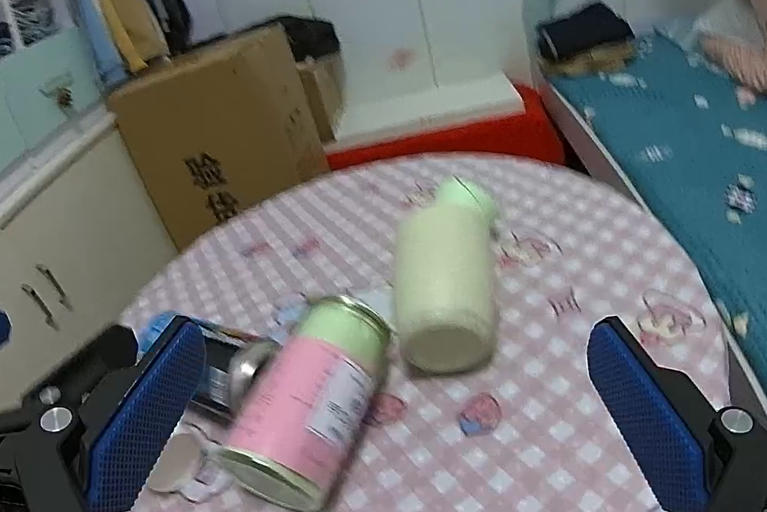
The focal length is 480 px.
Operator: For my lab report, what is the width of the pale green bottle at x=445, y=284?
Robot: Roughly 2.8 in
